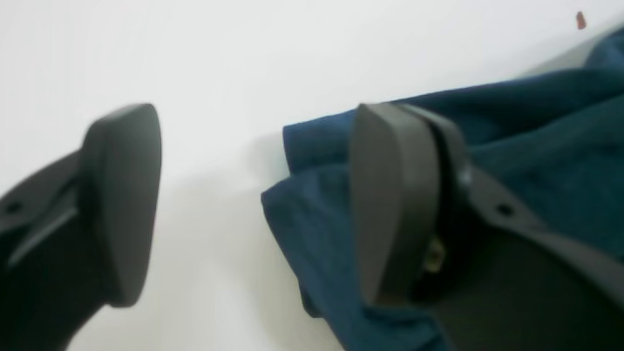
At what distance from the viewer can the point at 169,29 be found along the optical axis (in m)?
0.168

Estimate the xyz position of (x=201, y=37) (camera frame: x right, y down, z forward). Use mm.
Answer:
(-40, -50, 167)

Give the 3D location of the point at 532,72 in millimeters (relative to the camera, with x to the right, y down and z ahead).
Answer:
(68, -32, 152)

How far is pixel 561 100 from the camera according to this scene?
14.5 cm

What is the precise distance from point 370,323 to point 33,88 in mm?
159

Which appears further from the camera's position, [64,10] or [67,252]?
[64,10]

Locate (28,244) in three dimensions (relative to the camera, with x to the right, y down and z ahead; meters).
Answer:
(-0.043, 0.011, 0.069)

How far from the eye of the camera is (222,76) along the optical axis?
169 millimetres

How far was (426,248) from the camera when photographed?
84 mm

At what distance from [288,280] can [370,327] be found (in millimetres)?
35

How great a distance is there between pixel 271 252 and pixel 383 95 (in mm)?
71

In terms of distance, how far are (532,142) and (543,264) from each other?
0.086 m

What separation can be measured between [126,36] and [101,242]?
11.5cm

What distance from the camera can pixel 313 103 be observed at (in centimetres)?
16.5

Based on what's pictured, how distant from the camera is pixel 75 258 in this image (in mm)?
79

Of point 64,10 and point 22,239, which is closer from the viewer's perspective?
point 22,239

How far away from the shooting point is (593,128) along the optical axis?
14.2cm

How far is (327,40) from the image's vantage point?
160 mm

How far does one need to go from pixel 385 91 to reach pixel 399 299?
8.7 centimetres

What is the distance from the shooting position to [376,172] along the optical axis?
9.2 centimetres

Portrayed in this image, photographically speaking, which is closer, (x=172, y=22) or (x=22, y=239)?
(x=22, y=239)
